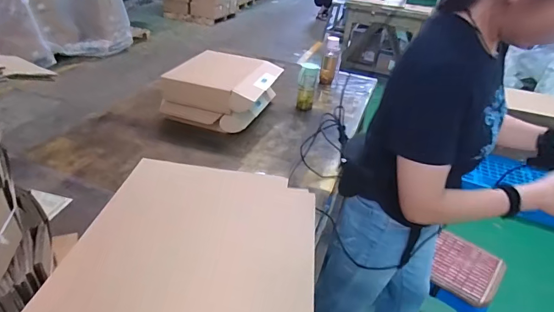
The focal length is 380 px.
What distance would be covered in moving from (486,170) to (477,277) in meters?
0.510

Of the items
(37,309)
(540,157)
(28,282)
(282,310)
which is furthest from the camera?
(540,157)

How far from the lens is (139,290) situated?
0.628m

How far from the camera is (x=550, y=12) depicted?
0.594 metres

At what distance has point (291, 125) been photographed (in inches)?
52.90

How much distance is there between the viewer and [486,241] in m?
2.373

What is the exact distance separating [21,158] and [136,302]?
0.651 metres

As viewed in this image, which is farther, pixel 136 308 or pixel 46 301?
pixel 136 308

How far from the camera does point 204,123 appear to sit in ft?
4.068

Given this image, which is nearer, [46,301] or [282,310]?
[46,301]

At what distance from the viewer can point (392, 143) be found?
31.04 inches

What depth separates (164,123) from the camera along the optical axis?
1.263 metres

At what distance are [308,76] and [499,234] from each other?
172.3 centimetres

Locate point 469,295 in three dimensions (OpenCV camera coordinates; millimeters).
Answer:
(600, 436, 1172)

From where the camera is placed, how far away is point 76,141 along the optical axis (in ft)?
3.736

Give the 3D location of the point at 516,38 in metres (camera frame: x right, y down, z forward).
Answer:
(0.406, -0.198, 0.655)

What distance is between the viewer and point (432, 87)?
2.384 ft

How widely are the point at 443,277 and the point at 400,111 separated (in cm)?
74.1

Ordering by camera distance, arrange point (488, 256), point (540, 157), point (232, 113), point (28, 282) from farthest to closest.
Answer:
1. point (488, 256)
2. point (232, 113)
3. point (540, 157)
4. point (28, 282)

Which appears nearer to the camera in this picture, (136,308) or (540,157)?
(136,308)

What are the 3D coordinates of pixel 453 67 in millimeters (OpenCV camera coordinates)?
(322, -161, 701)

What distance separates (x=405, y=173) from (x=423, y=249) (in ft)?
1.647

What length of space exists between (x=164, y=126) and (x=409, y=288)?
93.3cm
